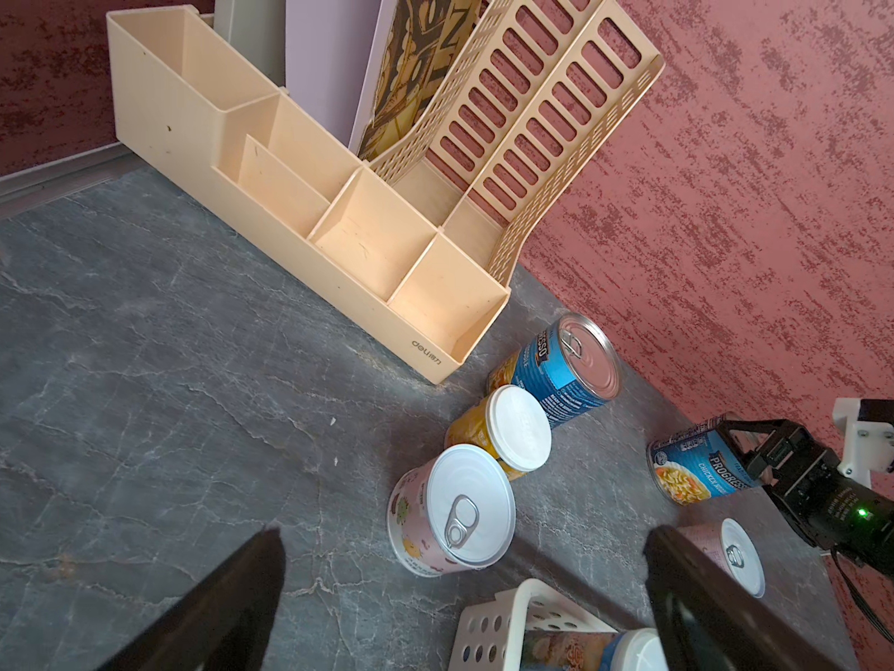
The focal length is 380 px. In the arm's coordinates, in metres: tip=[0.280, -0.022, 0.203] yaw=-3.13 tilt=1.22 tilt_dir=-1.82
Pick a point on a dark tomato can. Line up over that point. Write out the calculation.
Dark tomato can: at (566, 367)
Where the gripper would land: (272, 604)
Gap right in the image: about 0.167 m
Gap up in the image: about 0.159 m
Image right, in the arm's axes = (cos(yaw), sin(yaw)) = (cos(-3.13), sin(-3.13)) = (-1.000, -0.012)
Image up, in the arm's axes = (-sin(yaw), cos(yaw)) = (0.012, -1.000)
Move = gap right * image right + gap up * image up = 0.167 * (-1.000, -0.012) + 0.159 * (0.012, -1.000) = (-0.165, -0.161) m
New position = tip + move = (0.280, -0.022) + (-0.165, -0.161) = (0.115, -0.183) m
Distance to move = sqrt((-0.165)^2 + (-0.161)^2) = 0.231 m
Lined up before the move (within 0.02 m)? 0.231 >= 0.02, so no
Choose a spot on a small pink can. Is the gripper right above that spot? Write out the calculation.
Small pink can: at (451, 511)
Where the gripper would land: (272, 604)
Gap right in the image: about 0.085 m
Gap up in the image: about 0.048 m
Image right, in the arm's axes = (cos(yaw), sin(yaw)) = (cos(-3.13), sin(-3.13)) = (-1.000, -0.012)
Image up, in the arm's axes = (-sin(yaw), cos(yaw)) = (0.012, -1.000)
Move = gap right * image right + gap up * image up = 0.085 * (-1.000, -0.012) + 0.048 * (0.012, -1.000) = (-0.084, -0.049) m
New position = tip + move = (0.280, -0.022) + (-0.084, -0.049) = (0.196, -0.071) m
Distance to move = sqrt((-0.084)^2 + (-0.049)^2) = 0.097 m
Lined up (within 0.02 m)? 0.097 >= 0.02, so no
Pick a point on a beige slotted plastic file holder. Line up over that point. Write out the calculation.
Beige slotted plastic file holder: at (395, 245)
Where the gripper would land: (272, 604)
Gap right in the image: about 0.018 m
Gap up in the image: about 0.257 m
Image right, in the arm's axes = (cos(yaw), sin(yaw)) = (cos(-3.13), sin(-3.13)) = (-1.000, -0.012)
Image up, in the arm's axes = (-sin(yaw), cos(yaw)) = (0.012, -1.000)
Move = gap right * image right + gap up * image up = 0.018 * (-1.000, -0.012) + 0.257 * (0.012, -1.000) = (-0.015, -0.257) m
New position = tip + move = (0.280, -0.022) + (-0.015, -0.257) = (0.265, -0.279) m
Distance to move = sqrt((-0.015)^2 + (-0.257)^2) = 0.257 m
Lined up before the move (within 0.02 m)? 0.257 >= 0.02, so no
